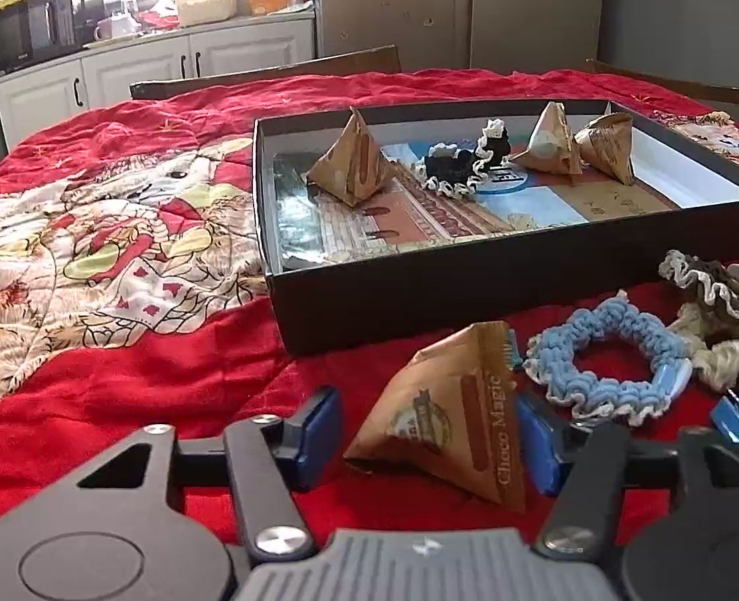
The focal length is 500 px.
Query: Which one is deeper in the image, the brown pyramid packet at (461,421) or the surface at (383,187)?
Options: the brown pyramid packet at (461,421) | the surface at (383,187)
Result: the surface at (383,187)
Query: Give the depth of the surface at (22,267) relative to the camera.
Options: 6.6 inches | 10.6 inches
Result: 10.6 inches
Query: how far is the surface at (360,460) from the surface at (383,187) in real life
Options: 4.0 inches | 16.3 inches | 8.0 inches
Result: 8.0 inches
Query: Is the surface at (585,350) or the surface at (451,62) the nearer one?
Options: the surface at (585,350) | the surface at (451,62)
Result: the surface at (585,350)
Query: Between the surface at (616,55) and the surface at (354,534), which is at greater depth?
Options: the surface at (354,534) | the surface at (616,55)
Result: the surface at (616,55)
